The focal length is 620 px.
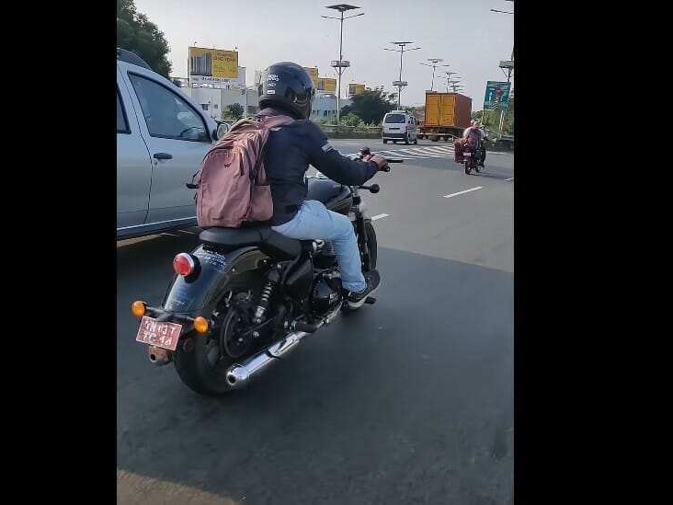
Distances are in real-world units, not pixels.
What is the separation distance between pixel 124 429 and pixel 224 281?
81 cm

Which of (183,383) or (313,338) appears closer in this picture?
(183,383)

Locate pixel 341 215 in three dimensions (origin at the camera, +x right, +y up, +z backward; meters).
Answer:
(0.03, 0.22, -3.69)

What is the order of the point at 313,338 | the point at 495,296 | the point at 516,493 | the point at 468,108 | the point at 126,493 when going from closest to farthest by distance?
the point at 516,493
the point at 126,493
the point at 313,338
the point at 495,296
the point at 468,108

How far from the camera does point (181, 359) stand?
116 inches

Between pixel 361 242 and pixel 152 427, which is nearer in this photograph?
pixel 152 427

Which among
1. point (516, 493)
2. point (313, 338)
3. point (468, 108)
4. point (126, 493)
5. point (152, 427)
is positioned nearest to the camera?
point (516, 493)

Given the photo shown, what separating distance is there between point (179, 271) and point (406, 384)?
135 centimetres

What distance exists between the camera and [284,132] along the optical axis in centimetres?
308

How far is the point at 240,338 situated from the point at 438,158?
19.3 meters

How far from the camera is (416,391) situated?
10.7 ft

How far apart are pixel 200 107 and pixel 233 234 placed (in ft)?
11.9

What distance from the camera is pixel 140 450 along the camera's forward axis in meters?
2.65

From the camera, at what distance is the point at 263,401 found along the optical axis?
312 centimetres

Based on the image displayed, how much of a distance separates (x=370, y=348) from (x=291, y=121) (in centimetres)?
153

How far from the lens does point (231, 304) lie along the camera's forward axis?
10.2 feet

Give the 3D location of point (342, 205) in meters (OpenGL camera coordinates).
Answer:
(0.04, 0.31, -4.09)

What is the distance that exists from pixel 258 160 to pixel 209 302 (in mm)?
710

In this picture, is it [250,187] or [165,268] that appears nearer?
[250,187]

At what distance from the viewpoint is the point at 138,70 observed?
214 inches

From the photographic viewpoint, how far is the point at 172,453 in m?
2.63

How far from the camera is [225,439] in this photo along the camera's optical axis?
2.74 m

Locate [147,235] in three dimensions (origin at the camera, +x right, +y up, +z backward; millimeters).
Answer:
(-1734, 160, -5709)
